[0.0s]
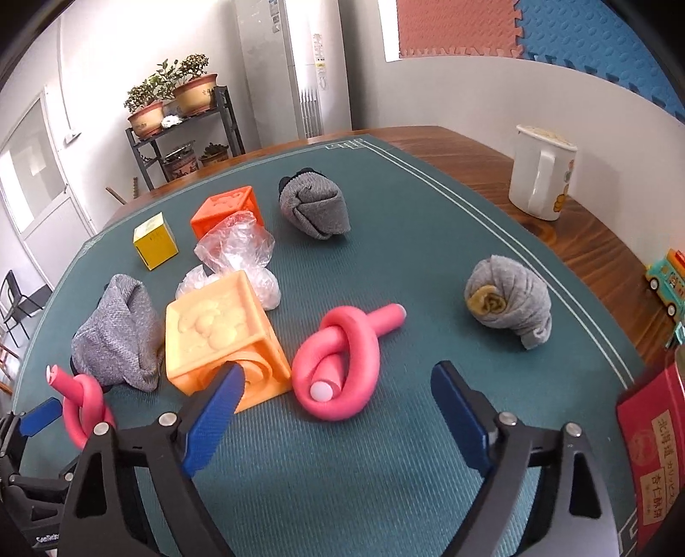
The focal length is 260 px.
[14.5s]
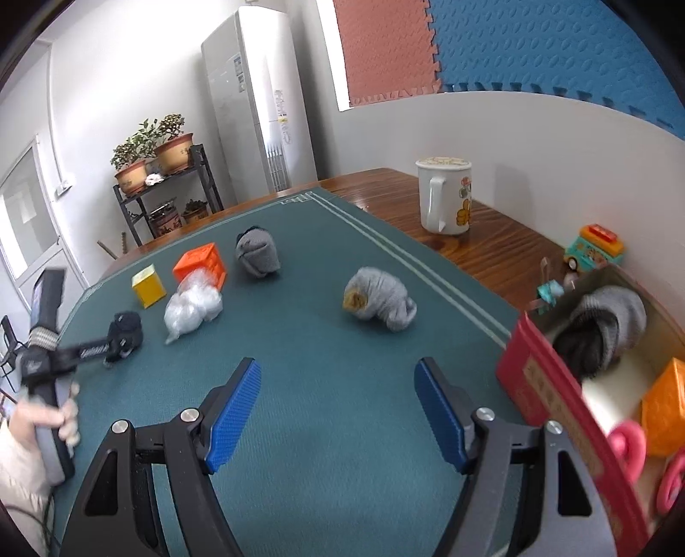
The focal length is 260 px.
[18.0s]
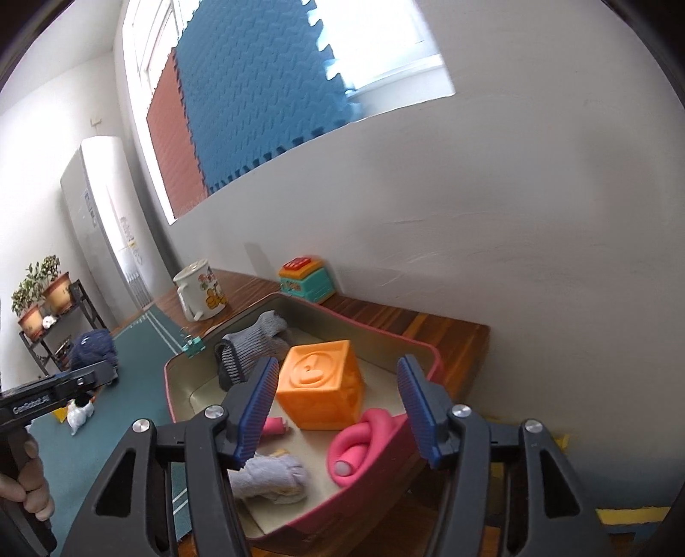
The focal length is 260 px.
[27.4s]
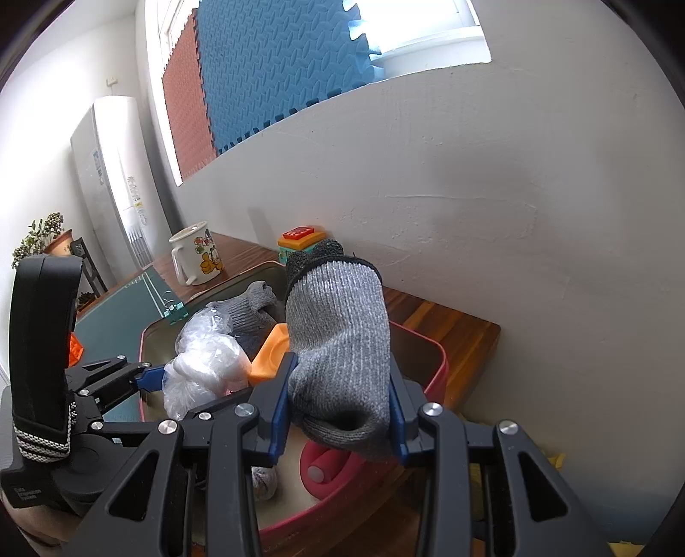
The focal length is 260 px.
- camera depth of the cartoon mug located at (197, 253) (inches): 16.9
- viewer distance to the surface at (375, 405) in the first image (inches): 5.2
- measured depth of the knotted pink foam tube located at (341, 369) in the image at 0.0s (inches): 5.2
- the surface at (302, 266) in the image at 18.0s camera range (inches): 15.0
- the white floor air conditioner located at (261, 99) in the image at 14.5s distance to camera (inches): 38.4
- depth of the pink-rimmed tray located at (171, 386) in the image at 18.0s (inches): 9.0
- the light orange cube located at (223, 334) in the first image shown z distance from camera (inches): 4.5
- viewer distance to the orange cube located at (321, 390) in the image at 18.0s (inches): 6.8
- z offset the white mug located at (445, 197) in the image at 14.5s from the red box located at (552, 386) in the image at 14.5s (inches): 8.3
